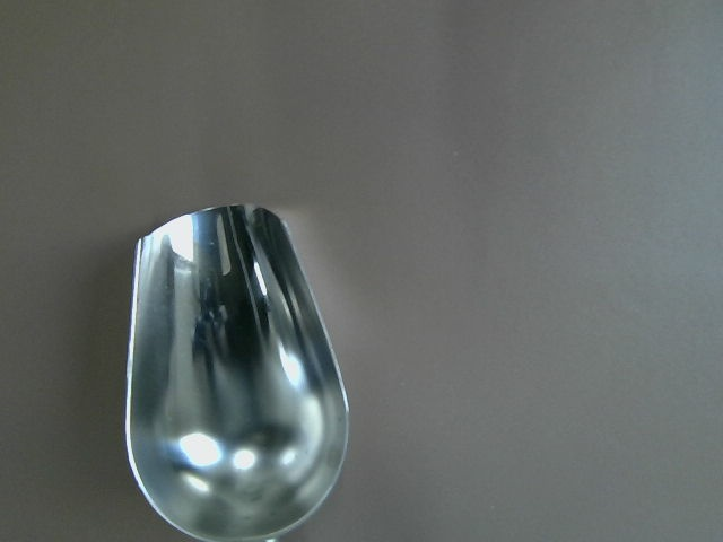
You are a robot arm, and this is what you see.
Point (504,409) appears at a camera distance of 27.1 cm.
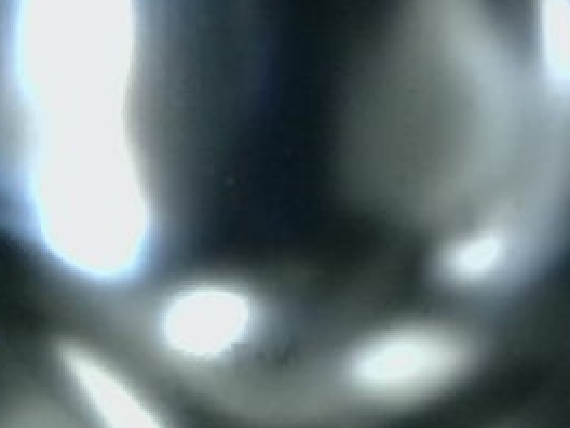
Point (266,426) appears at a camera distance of 12.9 cm.
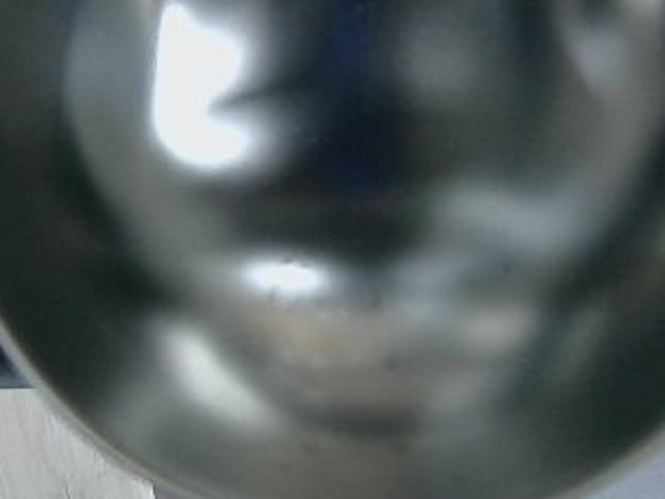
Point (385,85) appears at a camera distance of 12.2 cm.
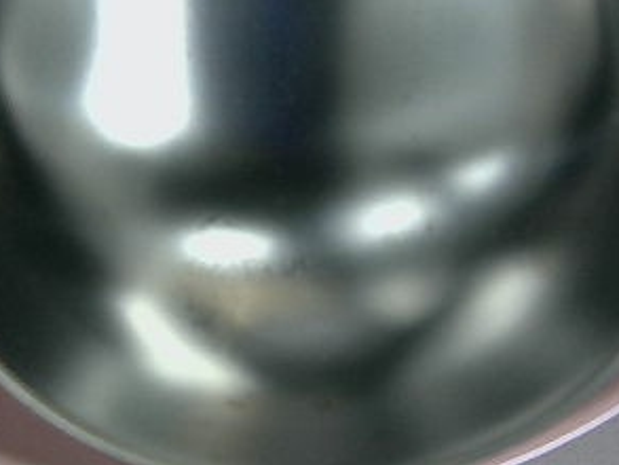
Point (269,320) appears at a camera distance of 12.8 cm.
